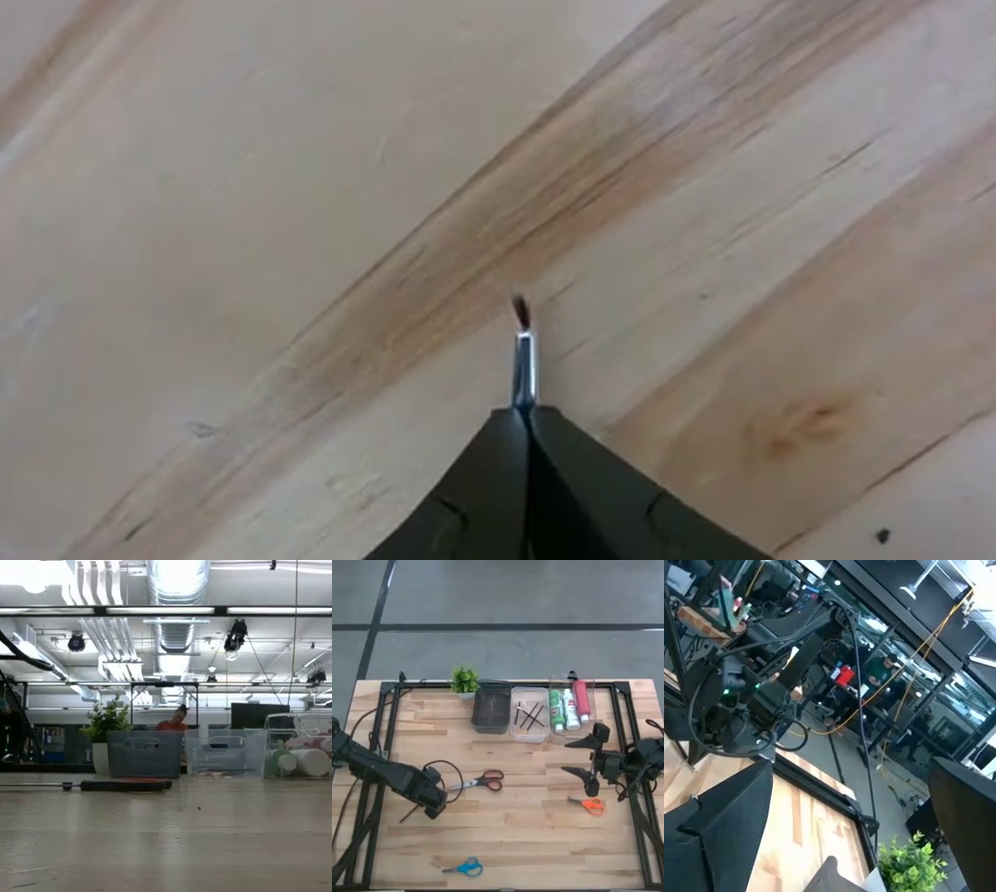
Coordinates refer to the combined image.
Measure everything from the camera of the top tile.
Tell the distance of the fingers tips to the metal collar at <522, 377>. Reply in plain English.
The metal collar at <522, 377> sits 9 mm from the gripper's fingertips.

